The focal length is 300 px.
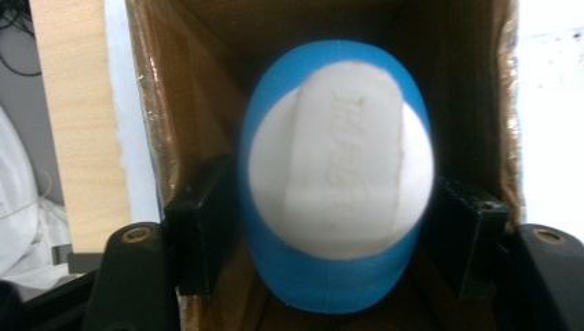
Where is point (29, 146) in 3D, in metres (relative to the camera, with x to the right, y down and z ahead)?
(-0.902, -0.065, 1.017)

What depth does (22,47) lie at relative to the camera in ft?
3.287

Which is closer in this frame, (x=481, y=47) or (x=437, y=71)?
(x=481, y=47)

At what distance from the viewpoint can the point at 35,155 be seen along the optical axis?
1.017 meters

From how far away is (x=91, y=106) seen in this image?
0.279m

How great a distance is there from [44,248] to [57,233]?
2.16 inches

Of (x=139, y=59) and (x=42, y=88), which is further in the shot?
(x=42, y=88)

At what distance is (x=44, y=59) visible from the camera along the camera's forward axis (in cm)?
28.5

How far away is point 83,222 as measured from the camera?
293mm

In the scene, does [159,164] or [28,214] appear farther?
[28,214]

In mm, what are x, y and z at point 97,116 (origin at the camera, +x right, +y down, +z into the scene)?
(-183, -46, 278)

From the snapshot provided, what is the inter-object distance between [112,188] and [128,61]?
11.8 centimetres

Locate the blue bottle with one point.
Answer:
(336, 179)

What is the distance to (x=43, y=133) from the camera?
39.81 inches

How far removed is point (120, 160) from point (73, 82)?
88 millimetres

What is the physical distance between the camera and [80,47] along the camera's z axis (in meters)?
0.276

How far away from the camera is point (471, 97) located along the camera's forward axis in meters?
0.092

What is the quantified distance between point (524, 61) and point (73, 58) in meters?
0.384
